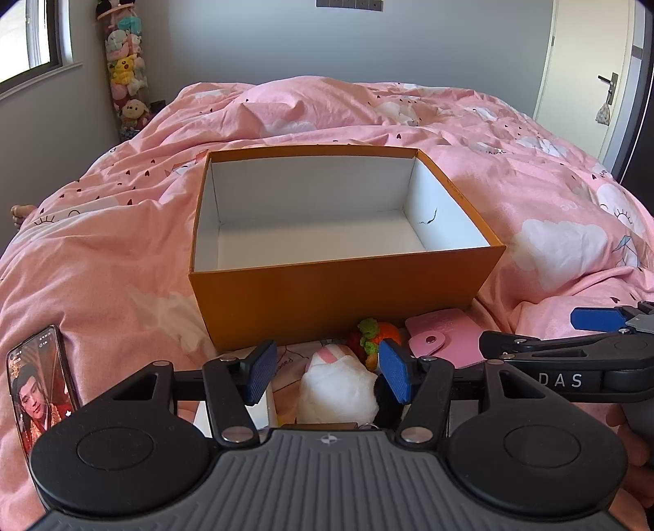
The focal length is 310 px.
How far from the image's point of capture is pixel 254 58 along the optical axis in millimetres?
1616

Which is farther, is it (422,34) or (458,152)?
(422,34)

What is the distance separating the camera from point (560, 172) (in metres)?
0.452

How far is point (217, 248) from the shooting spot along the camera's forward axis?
37.8 centimetres

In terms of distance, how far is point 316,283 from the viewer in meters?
0.242

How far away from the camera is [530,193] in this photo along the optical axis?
0.396 metres

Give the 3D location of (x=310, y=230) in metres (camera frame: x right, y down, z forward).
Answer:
(-0.025, -0.060, 0.435)

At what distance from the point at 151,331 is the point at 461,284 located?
0.306m

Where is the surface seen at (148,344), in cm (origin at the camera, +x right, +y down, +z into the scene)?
(-15.4, 6.2, 22.5)

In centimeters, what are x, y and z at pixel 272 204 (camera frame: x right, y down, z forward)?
(-7.9, -9.6, 42.3)

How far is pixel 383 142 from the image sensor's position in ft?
1.999

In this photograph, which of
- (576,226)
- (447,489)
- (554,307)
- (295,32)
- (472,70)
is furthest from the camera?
(472,70)

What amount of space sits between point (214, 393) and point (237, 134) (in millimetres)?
704

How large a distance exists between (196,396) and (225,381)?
16mm

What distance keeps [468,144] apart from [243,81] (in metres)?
1.704

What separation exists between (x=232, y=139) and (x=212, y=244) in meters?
0.423

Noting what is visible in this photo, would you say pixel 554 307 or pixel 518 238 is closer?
pixel 554 307

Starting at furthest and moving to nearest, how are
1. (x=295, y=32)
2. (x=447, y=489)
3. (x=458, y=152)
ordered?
1. (x=295, y=32)
2. (x=458, y=152)
3. (x=447, y=489)

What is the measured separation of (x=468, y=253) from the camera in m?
0.261

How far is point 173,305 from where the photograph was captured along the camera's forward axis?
12.42 inches

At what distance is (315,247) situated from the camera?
1.351ft

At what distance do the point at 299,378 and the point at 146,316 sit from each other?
0.164 meters

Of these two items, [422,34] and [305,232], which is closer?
[305,232]
